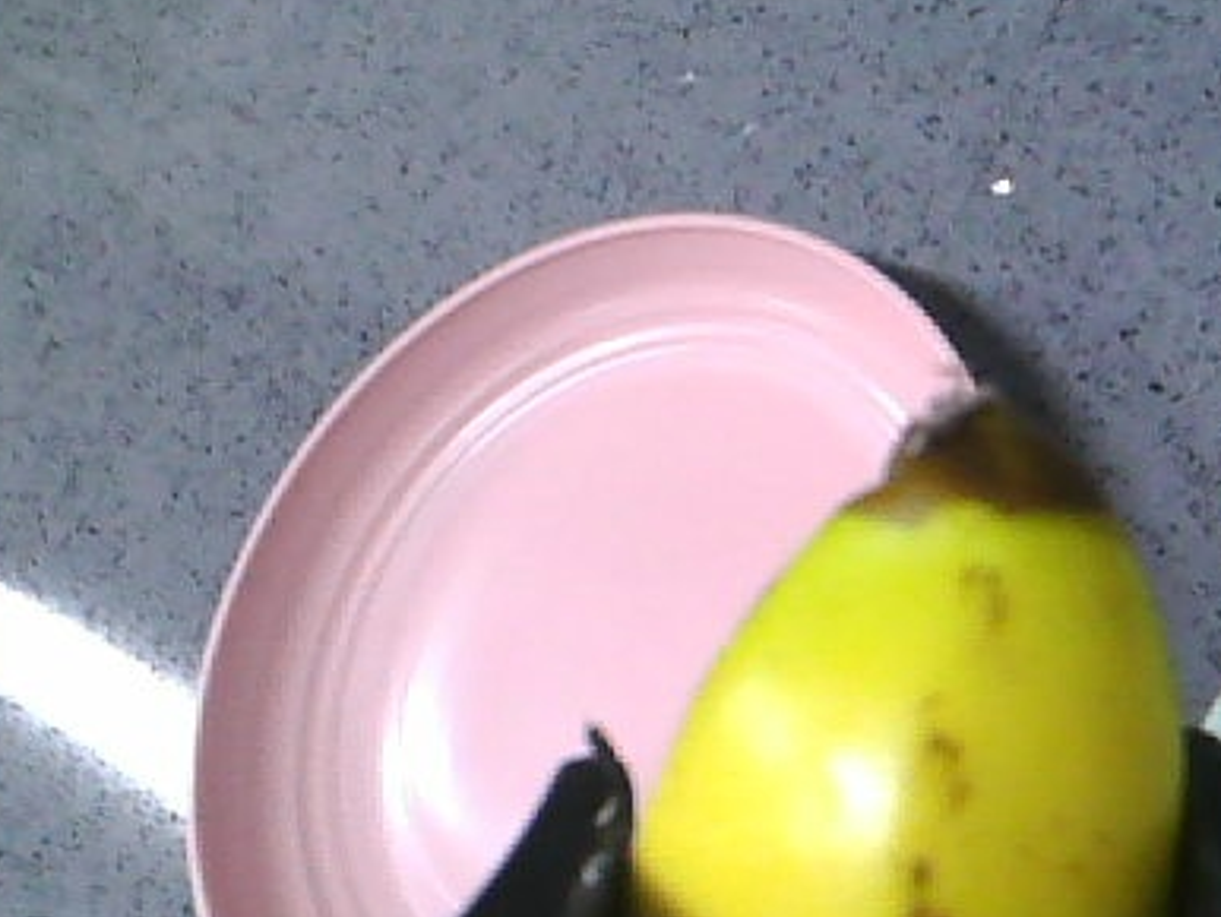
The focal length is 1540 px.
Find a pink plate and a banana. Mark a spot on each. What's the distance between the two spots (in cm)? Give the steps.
Pink plate: pixel (529, 523), depth: about 36.0 cm
Banana: pixel (909, 839), depth: about 8.5 cm
Offset in the image plane: about 7.3 cm
Depth offset = 36.0 - 8.5 = 27.5 cm
Distance = sqrt(offset in the image plane^2 + depth offset^2) = sqrt(7.3^2 + 27.5^2) = 28.5 cm
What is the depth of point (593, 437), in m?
0.36
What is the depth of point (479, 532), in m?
0.36
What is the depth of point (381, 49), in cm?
47.2
